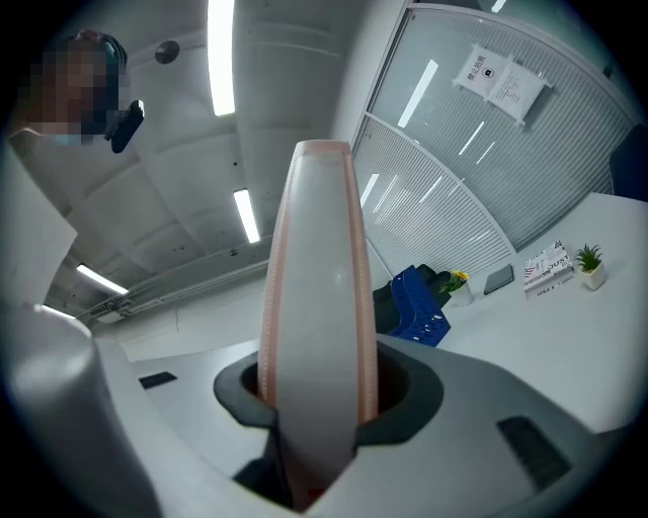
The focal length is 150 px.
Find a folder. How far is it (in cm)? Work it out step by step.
Location: (315, 292)
Edge pixels: (263, 314), (374, 314)
Size in the image = 374 - 263 = 111 px
Actual size ≈ 5.3 cm
Distance from the camera = focal length * actual size / size in the image = 150 * 5.3 / 111 = 7.2 cm
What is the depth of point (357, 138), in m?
1.323
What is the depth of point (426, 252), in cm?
111.4
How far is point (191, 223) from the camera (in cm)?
240.7
